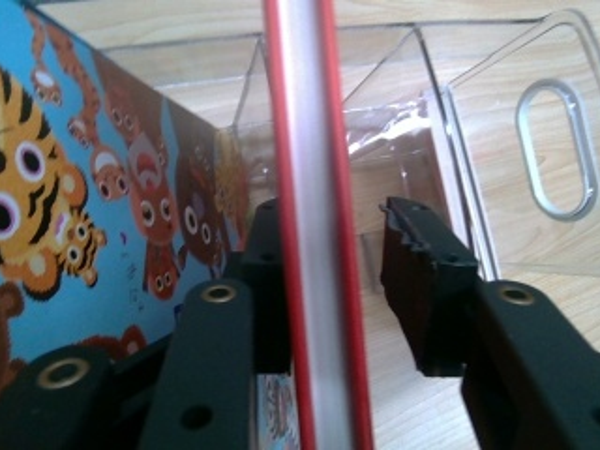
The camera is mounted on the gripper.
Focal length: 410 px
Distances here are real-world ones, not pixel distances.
Prompt: Between pixel [152, 237] and pixel [147, 257], what's the distance? Answer in a sentence.
Response: The estimated distance from pixel [147, 257] to pixel [152, 237] is 0.4 in.

Prompt: Under 11 in from the camera, pixel [147, 257]?
Response: Yes.

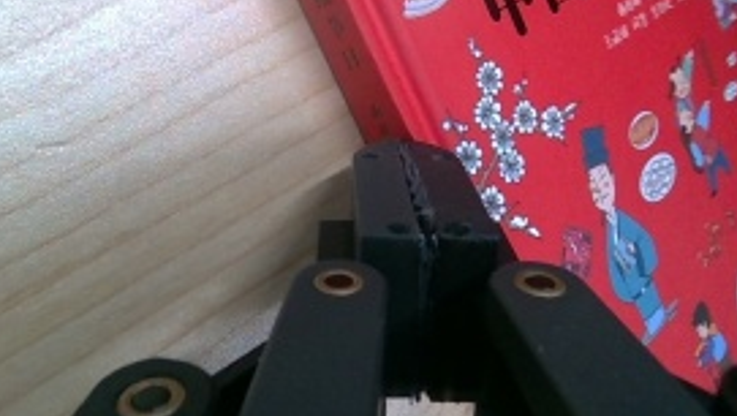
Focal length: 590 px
Prompt: Between pixel [254, 9] and pixel [23, 270], what's the distance? Answer in a sentence.
Response: The estimated distance from pixel [23, 270] to pixel [254, 9] is 2.1 in.

Prompt: Under 10 in from the camera, pixel [613, 129]?
Response: Yes.

